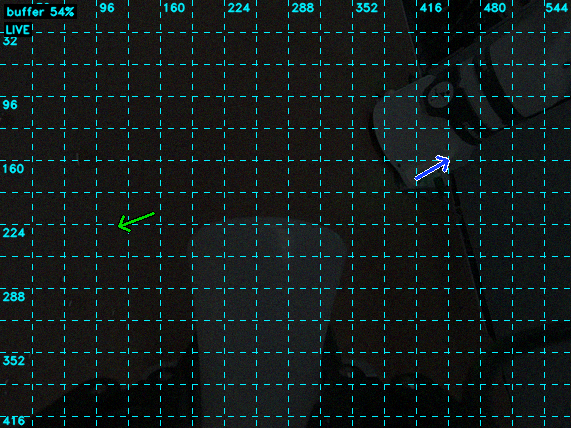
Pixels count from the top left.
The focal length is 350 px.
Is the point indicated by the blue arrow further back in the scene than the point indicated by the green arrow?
Yes
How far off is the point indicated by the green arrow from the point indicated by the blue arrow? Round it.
47 cm
